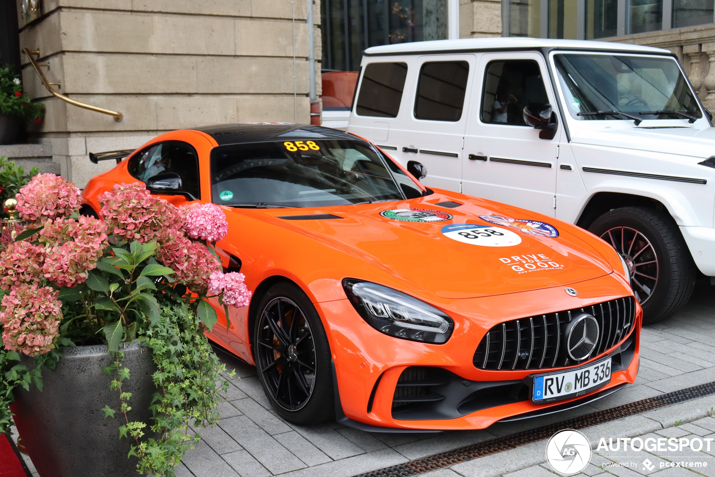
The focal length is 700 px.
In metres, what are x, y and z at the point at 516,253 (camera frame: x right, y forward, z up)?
(0.84, 3.71, -0.08)

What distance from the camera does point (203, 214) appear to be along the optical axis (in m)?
2.95

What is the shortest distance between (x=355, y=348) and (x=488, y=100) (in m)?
3.89

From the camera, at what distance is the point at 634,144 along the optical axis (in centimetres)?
529

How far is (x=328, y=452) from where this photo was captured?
332 centimetres

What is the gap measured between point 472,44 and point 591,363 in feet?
13.0

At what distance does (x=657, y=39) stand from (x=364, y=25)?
186 inches

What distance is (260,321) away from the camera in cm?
372

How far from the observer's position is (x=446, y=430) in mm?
3129

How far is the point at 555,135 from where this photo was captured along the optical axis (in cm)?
573

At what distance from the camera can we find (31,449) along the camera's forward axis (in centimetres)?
282

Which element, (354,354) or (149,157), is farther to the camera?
(149,157)

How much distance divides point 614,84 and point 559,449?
3.77 m

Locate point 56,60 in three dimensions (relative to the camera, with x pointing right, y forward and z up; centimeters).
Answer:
(-375, 870, 222)

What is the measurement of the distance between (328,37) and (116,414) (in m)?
9.09

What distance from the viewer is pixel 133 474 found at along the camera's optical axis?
9.18 feet

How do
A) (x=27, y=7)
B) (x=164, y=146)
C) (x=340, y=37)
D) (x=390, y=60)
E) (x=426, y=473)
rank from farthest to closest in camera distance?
(x=340, y=37) → (x=27, y=7) → (x=390, y=60) → (x=164, y=146) → (x=426, y=473)

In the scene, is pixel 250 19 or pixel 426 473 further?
pixel 250 19

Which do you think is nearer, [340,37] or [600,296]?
[600,296]

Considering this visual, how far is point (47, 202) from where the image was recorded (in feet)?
9.00

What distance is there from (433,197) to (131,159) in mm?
2564

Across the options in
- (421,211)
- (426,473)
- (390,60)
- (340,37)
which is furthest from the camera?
(340,37)

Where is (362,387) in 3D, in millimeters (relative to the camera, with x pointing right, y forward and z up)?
(24, 3109, -662)
